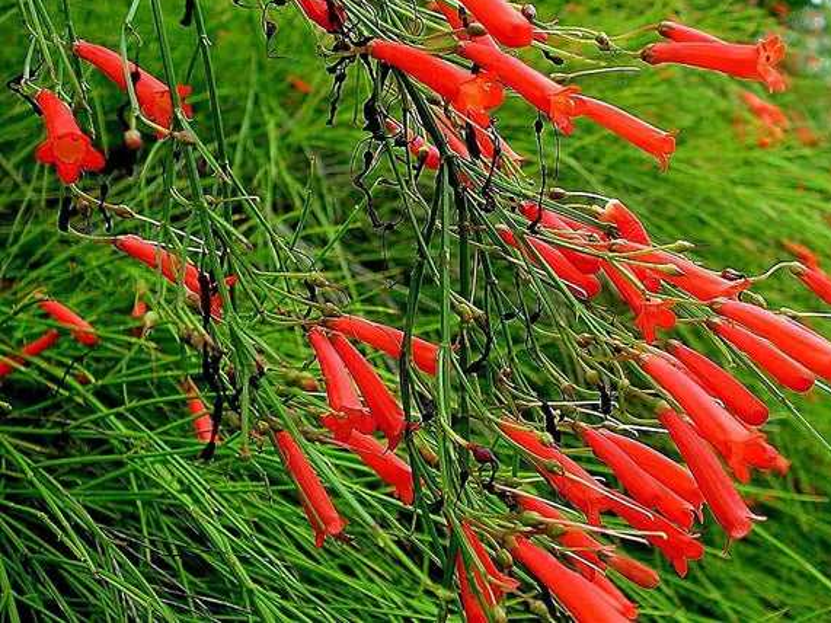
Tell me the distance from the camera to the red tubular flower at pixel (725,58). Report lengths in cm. 30 cm
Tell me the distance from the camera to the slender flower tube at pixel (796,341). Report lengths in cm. 29 cm
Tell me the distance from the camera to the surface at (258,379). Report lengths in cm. 29 cm
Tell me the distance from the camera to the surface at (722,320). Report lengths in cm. 30 cm
